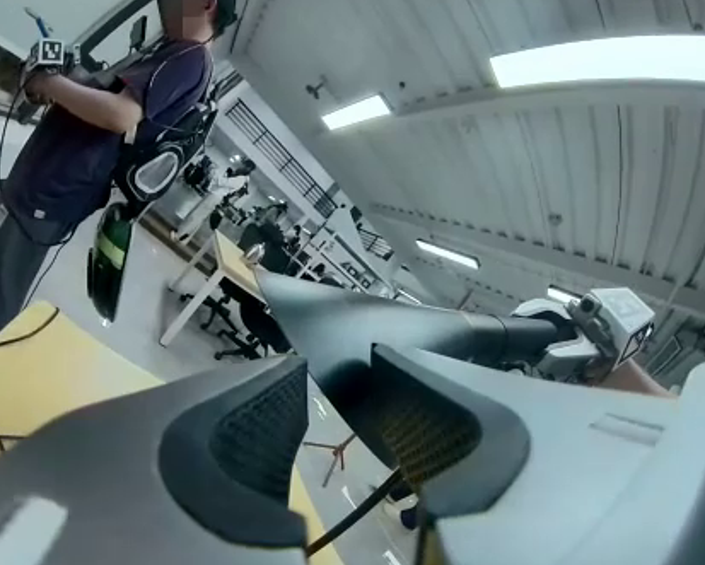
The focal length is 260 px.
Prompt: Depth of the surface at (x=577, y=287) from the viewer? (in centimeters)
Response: About 264.6 cm from the camera.

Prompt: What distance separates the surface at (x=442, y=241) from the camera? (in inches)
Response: Roughly 158.1 in.

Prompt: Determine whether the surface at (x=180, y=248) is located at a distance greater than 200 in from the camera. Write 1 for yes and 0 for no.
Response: 0

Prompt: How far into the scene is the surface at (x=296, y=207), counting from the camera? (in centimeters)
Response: Approximately 502.7 cm.

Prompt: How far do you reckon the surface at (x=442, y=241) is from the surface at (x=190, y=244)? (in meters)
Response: Looks like 3.828 m.

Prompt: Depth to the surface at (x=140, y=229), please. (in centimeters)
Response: About 253.2 cm from the camera.

